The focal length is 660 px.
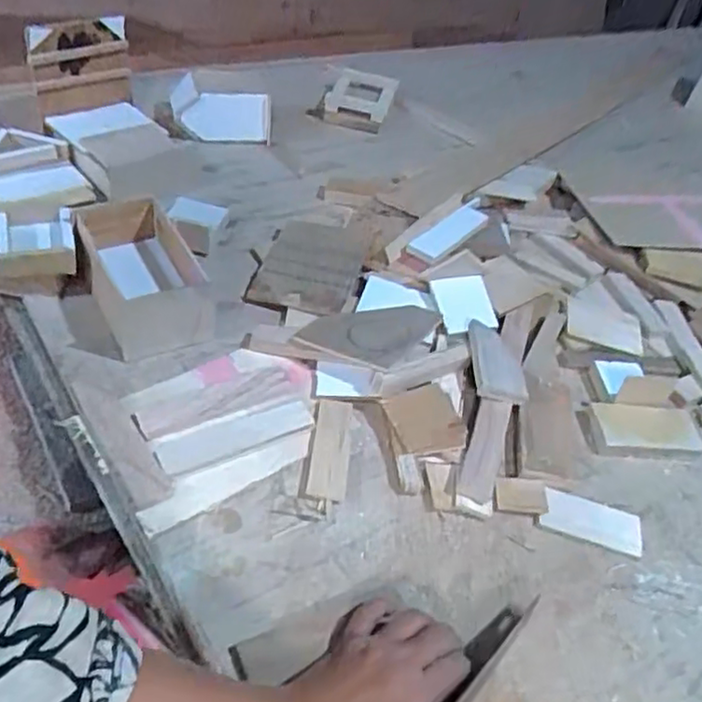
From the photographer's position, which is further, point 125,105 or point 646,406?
point 125,105

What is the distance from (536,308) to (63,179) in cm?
57.3

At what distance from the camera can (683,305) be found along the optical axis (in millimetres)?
780

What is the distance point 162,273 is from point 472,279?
0.33m

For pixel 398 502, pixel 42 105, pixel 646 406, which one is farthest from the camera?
pixel 42 105

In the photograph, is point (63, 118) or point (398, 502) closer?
point (398, 502)

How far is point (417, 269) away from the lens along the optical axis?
75.9 centimetres

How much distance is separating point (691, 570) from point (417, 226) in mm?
445

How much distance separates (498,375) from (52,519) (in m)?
0.43

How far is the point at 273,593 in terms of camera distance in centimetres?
47.6

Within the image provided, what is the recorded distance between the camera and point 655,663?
1.588 ft

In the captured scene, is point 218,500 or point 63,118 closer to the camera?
point 218,500

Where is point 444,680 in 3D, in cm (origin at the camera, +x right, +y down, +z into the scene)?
(5.7, 20.2, 40.4)

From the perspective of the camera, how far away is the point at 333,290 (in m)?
0.69

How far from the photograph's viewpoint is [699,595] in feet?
1.75

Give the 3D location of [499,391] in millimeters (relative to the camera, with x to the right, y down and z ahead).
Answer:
(140, 38, 620)

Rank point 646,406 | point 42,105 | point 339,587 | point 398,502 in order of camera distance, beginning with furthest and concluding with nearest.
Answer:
point 42,105
point 646,406
point 398,502
point 339,587

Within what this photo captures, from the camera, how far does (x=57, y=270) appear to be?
2.039 ft

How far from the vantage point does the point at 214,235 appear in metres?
0.73

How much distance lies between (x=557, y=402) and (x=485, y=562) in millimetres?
194

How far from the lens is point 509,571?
1.703 feet

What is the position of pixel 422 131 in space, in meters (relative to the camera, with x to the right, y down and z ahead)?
(0.110, -0.337, 1.015)

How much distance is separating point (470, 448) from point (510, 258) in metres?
0.30
